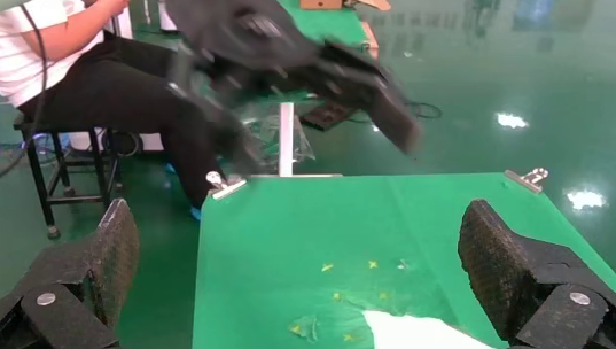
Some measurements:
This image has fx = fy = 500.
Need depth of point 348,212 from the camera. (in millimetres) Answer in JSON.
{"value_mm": 851}
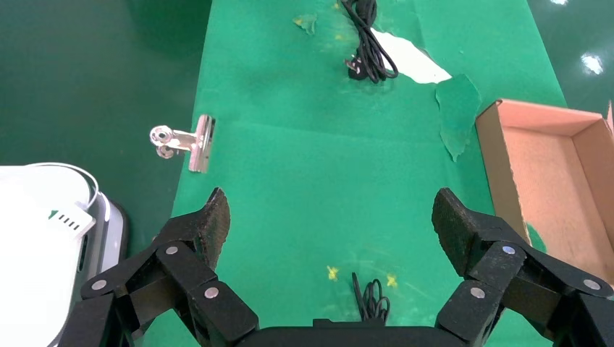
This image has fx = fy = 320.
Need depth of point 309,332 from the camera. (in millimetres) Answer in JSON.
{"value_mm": 68}
